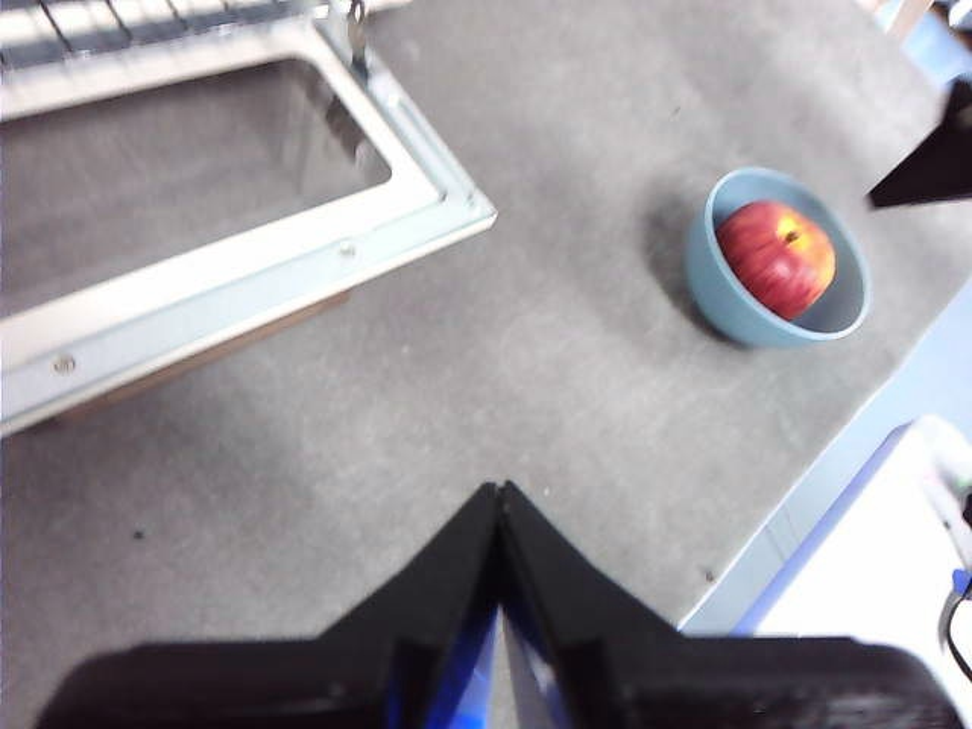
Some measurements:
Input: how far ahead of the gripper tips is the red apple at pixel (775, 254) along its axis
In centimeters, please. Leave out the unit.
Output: 30.7
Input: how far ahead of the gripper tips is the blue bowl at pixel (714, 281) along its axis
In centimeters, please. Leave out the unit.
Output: 29.9
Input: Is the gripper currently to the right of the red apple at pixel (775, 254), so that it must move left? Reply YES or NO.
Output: NO
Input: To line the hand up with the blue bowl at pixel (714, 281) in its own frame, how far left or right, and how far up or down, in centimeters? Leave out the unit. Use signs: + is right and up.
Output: 12.8, -2.6
